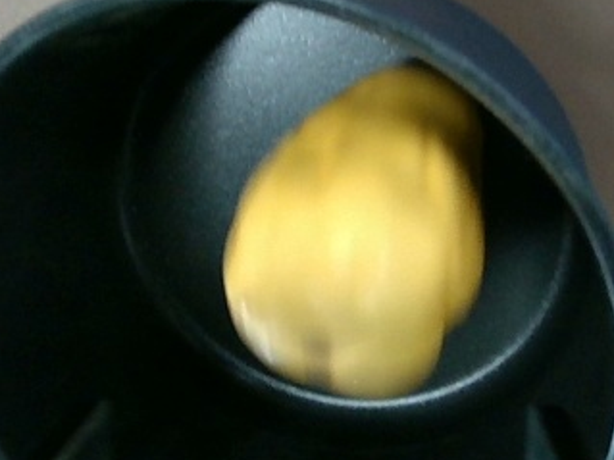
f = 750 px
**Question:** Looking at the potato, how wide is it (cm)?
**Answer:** Approximately 6.2cm

